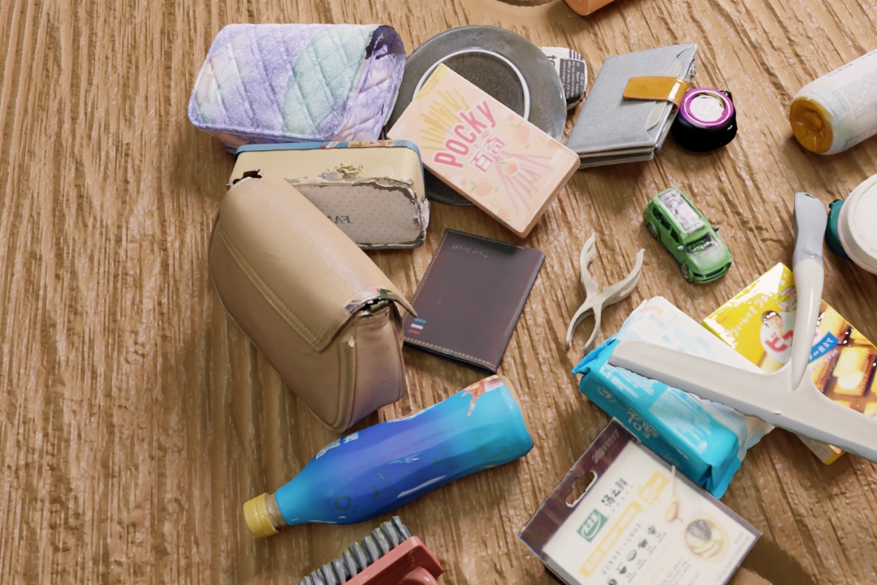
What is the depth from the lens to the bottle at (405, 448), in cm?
56.0
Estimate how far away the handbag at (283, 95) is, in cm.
71.8
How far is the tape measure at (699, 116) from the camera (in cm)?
69.1
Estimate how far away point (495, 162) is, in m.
0.652
